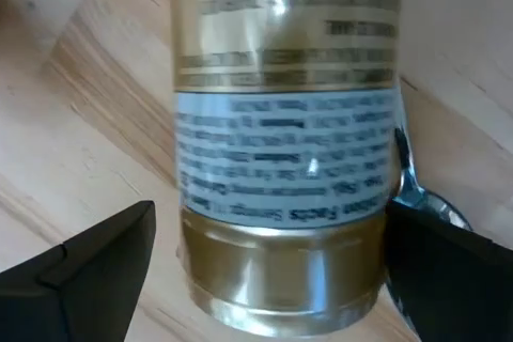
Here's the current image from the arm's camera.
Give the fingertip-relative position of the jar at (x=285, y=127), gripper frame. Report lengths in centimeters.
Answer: 0.1 cm to the right, then 3.5 cm up, then 2.5 cm back.
